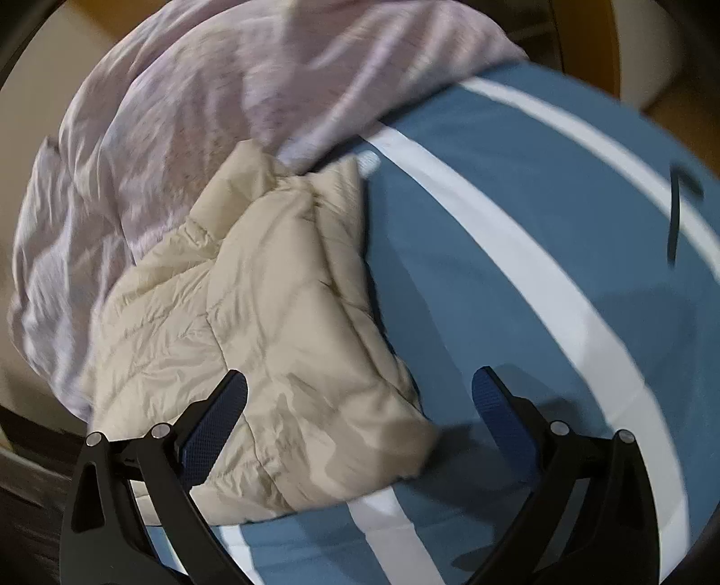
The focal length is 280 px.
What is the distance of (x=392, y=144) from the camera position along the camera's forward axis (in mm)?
221

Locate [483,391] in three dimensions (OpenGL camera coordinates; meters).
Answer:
(0.048, -0.039, -0.096)

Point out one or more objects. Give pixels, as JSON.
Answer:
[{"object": "thin dark strap", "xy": [675, 212]}]

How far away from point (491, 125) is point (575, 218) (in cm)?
11.4

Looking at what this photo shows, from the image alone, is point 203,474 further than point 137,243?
No

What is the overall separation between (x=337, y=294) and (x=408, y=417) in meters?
0.067

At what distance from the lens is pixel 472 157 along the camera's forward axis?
0.175m

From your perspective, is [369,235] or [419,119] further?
[419,119]

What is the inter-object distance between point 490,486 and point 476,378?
0.054 meters

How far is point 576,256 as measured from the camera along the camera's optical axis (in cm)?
11.5

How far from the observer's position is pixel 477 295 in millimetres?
134

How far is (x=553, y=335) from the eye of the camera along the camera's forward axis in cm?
10.7

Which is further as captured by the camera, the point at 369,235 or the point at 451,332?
the point at 369,235

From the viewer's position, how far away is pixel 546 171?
0.467ft

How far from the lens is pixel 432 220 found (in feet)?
0.549

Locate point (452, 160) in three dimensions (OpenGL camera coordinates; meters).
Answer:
(0.070, 0.098, -0.182)

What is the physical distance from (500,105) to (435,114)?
6.5 cm

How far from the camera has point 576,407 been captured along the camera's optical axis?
0.088 meters
